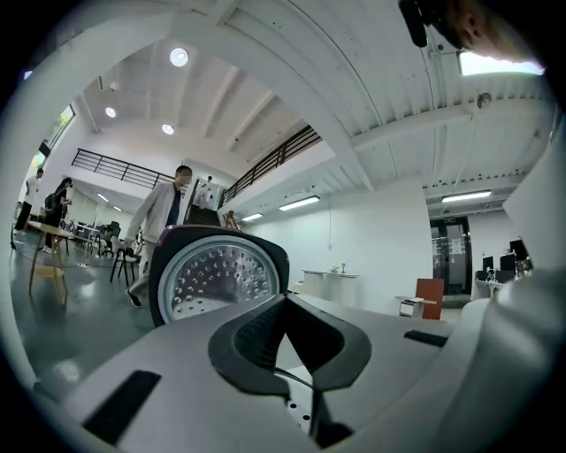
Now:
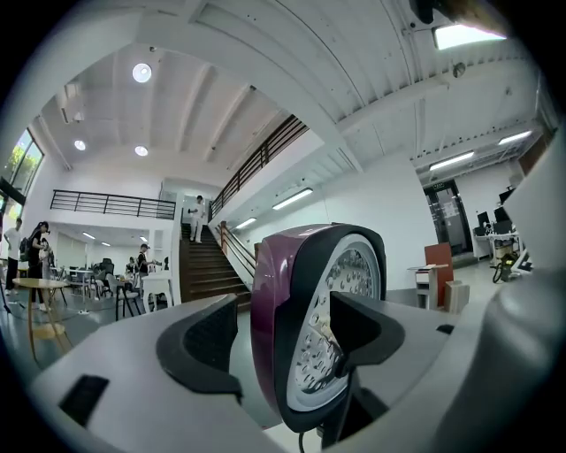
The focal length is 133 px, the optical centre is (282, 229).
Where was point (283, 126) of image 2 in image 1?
[304, 131]
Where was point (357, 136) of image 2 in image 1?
[372, 154]
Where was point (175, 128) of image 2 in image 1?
[204, 114]
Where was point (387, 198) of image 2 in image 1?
[391, 221]
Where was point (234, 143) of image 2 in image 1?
[258, 139]
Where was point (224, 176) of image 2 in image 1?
[242, 168]
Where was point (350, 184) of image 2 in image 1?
[358, 200]
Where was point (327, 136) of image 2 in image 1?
[339, 149]
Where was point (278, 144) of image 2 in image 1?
[295, 148]
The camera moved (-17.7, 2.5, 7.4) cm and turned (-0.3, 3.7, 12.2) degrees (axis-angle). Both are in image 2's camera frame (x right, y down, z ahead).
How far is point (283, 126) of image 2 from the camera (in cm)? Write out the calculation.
Same point in image 1: (304, 131)
Lens distortion: too large to triangulate
Depth by eye ≈ 251.5 cm
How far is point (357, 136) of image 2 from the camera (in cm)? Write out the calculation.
Same point in image 1: (372, 154)
Lens distortion: too large to triangulate
Depth by eye ≈ 172.0 cm
